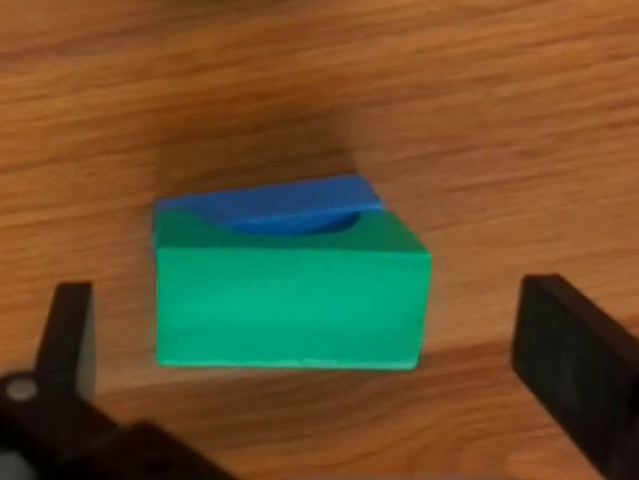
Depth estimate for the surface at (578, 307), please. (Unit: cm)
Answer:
about 15.2 centimeters
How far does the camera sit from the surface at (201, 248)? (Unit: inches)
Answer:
about 7.6 inches
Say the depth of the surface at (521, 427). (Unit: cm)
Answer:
about 28.1 centimeters
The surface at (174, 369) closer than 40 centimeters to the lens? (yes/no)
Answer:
yes
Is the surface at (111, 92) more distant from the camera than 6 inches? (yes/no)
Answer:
yes
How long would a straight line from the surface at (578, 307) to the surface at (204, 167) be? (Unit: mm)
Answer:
about 115 millimeters
